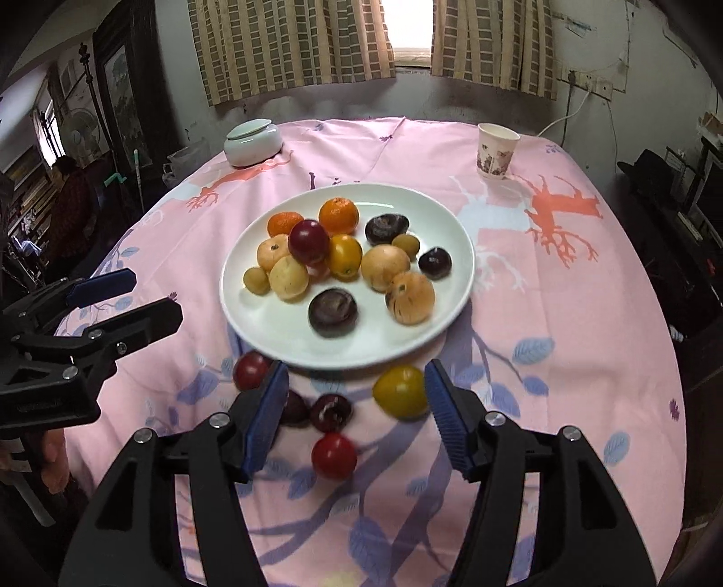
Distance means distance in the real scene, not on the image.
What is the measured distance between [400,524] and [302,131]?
0.792 m

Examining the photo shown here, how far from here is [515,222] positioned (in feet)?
1.023

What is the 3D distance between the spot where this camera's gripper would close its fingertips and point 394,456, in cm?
9.3

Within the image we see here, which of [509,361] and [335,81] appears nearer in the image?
[509,361]

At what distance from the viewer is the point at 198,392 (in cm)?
21.5

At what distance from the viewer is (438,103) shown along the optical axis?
0.893 m

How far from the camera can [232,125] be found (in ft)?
3.856

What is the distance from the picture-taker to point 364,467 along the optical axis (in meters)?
0.170

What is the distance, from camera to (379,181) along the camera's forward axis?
416 mm

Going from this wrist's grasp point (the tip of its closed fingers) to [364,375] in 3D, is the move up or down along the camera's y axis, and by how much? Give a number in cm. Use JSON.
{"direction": "down", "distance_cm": 2.8}

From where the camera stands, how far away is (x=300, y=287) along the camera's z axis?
0.828 ft

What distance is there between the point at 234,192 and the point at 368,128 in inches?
13.69

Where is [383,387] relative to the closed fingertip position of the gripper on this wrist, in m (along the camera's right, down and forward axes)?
(0.017, 0.026, 0.053)

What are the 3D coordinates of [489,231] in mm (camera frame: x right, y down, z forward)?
(162, -78, 309)

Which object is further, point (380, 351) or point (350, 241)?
point (350, 241)

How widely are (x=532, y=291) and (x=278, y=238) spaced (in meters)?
0.272

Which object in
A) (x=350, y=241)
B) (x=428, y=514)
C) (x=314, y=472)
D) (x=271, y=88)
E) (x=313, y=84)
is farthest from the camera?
(x=271, y=88)

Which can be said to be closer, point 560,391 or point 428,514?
point 428,514

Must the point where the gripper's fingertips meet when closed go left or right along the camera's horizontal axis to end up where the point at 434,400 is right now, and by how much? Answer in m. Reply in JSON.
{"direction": "right", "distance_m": 0.030}

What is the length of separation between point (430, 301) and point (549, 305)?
13.4cm

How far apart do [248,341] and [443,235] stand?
0.723 feet

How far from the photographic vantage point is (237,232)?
0.365m

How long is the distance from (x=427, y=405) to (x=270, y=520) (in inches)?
5.68

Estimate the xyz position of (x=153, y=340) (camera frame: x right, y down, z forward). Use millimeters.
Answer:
(-97, 22, 104)

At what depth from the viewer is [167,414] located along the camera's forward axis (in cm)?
19.9

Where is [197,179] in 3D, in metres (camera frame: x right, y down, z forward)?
(-0.374, -0.269, 0.528)

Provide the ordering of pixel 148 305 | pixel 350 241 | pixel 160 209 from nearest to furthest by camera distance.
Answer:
pixel 148 305 → pixel 350 241 → pixel 160 209
